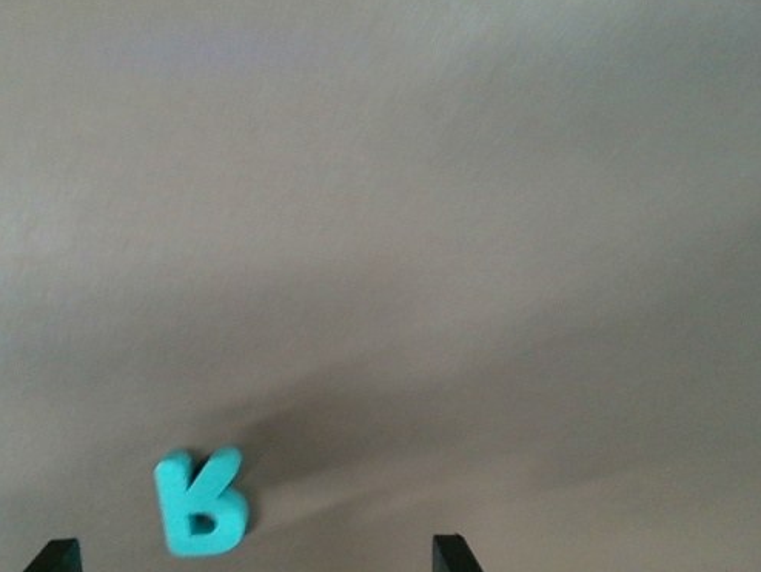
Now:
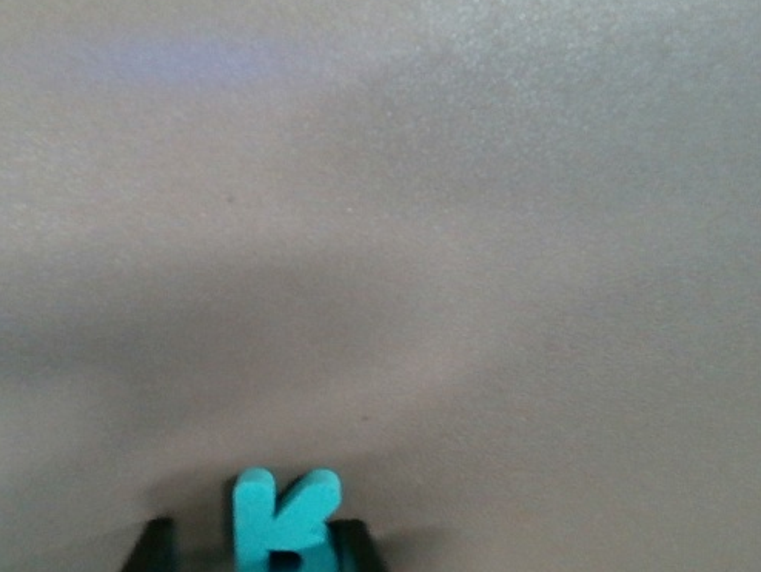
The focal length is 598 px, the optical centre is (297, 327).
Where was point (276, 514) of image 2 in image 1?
[189, 487]
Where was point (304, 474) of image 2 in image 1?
[212, 451]
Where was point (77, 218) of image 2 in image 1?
[20, 268]
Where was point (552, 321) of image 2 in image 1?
[389, 321]
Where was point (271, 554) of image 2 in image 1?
[190, 518]
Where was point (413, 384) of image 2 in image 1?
[288, 377]
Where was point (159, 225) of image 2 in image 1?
[81, 269]
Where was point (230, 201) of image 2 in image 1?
[131, 247]
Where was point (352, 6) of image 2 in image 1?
[205, 96]
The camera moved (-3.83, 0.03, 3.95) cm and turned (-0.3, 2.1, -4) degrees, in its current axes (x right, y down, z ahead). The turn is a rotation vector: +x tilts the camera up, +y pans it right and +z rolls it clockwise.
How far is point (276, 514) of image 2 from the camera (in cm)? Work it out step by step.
Same point in image 1: (189, 487)
Lens distortion: small
With the camera's turn undone = (189, 487) rotated by (0.3, -2.1, 4) degrees = (155, 476)
Parallax in x = 155 - 276 = -121 px
Pixels from centre = 155 - 297 = -142 px
Depth = (focal length × move right - pixels from centre × move ahead) / parallax = (598 × (-3.83) - (-142) × 3.95) / (-121) = (-2290.34 - (-560.9)) / (-121) = -1729.44 / (-121) = 14.3 cm
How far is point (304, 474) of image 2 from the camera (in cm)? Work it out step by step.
Same point in image 1: (212, 451)
Lens distortion: small
With the camera's turn undone = (212, 451) rotated by (0.3, -2.1, 4) degrees = (181, 441)
Parallax in x = 181 - 304 = -123 px
Pixels from centre = 181 - 297 = -116 px
Depth = (focal length × move right - pixels from centre × move ahead) / parallax = (598 × (-3.83) - (-116) × 3.95) / (-123) = (-2290.34 - (-458.2)) / (-123) = -1832.14 / (-123) = 14.9 cm
